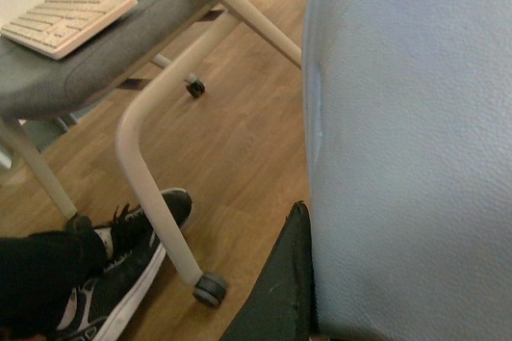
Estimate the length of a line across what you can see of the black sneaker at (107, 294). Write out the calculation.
Actual size ≈ 9.4 cm
Edge pixels: (87, 280), (133, 313)
Apparent size = √((133 - 87)² + (313 - 280)²) = 57 px
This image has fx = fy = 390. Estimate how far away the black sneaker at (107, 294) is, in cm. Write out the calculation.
Depth = focal length × actual size / apparent size = 390 × 9.4 / 57 = 64.3 cm
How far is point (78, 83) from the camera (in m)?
0.501
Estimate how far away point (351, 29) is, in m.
0.075
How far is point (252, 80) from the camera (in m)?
1.215
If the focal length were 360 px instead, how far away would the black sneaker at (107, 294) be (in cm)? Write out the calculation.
Depth = focal length × actual size / apparent size = 360 × 9.4 / 57 = 59.4 cm
